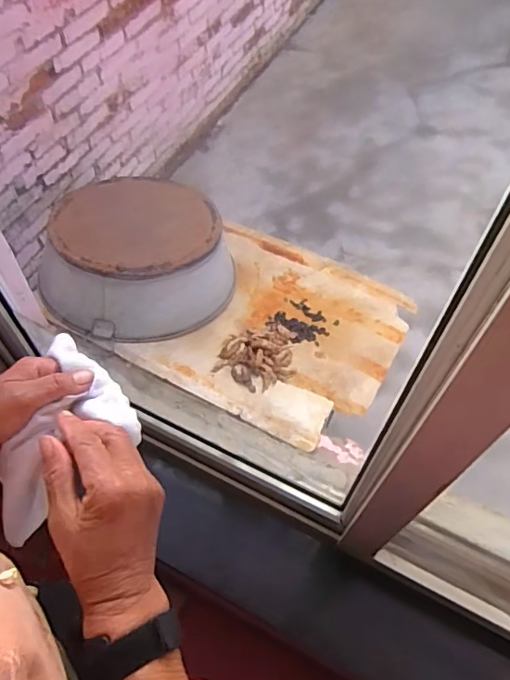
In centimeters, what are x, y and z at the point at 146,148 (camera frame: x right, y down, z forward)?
(-44.8, -79.1, 211.4)

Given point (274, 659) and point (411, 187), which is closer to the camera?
point (274, 659)

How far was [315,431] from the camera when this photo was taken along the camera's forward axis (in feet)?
3.392

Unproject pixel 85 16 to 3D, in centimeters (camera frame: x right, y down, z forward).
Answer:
(-51.6, -98.6, 153.4)

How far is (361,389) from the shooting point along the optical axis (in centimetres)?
113.4

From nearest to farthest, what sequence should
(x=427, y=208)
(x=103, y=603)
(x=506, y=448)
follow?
1. (x=103, y=603)
2. (x=506, y=448)
3. (x=427, y=208)

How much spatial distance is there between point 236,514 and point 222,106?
7.219 ft

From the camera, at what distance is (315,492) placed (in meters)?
0.851

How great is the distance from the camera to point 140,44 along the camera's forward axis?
1.818m

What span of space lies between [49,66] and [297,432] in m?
1.304

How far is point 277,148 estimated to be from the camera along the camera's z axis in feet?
8.650

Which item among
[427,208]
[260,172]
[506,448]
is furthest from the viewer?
[260,172]

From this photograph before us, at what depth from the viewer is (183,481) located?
970 millimetres

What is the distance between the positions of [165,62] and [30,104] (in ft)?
2.460

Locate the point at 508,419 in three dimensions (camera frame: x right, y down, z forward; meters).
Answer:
(0.180, 0.056, 0.388)

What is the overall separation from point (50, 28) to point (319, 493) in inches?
57.16

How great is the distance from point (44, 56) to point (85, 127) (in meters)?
0.288

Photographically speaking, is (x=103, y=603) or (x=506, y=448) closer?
(x=103, y=603)

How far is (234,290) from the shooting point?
4.209 feet

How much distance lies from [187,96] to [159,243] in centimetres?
142.8

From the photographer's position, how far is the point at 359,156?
8.269 feet

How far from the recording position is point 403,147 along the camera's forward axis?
256.3 cm

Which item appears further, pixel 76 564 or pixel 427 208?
pixel 427 208
